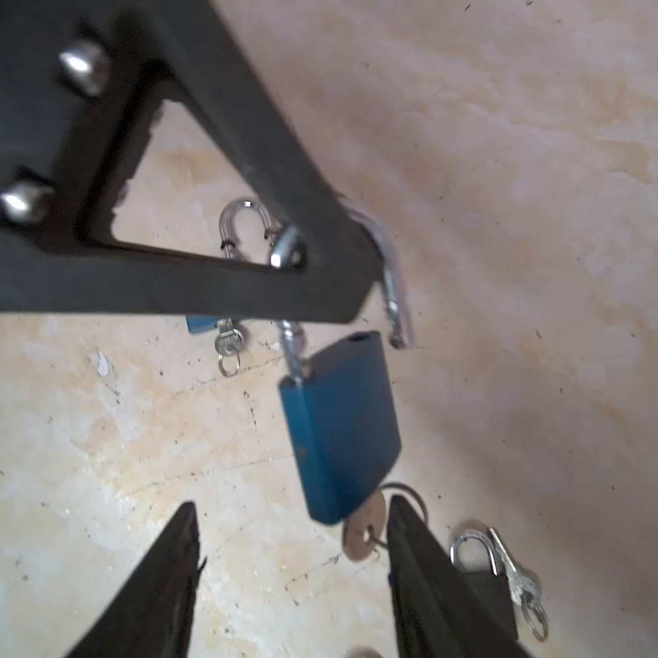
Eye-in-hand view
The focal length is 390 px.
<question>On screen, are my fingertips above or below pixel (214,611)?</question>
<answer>above</answer>
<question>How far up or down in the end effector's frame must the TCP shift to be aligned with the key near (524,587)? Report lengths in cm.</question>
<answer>14 down</answer>
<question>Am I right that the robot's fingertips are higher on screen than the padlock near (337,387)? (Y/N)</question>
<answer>N</answer>
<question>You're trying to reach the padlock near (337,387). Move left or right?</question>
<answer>right</answer>
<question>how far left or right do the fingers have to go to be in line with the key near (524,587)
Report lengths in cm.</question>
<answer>13 to the right</answer>
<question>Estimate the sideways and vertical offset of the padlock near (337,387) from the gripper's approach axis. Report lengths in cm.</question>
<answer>1 to the right, 3 up</answer>
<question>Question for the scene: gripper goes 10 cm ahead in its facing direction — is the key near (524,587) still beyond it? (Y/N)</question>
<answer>N</answer>
